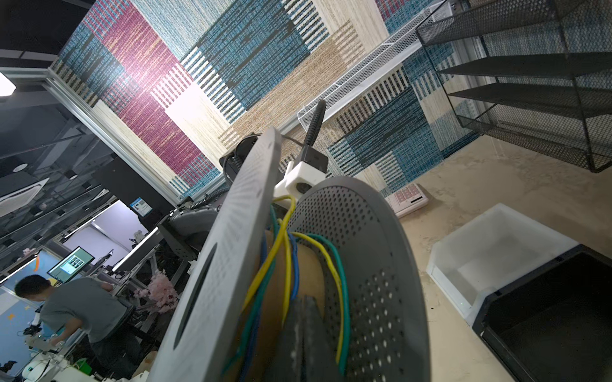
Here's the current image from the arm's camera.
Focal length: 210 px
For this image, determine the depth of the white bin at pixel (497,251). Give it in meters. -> 0.425
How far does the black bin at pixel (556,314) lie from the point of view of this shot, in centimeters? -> 31.9
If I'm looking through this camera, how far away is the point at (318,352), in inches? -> 2.5
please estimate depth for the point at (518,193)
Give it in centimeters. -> 48.2
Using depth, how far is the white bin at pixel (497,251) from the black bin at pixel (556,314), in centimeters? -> 12.1
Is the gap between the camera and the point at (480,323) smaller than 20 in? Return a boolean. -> True
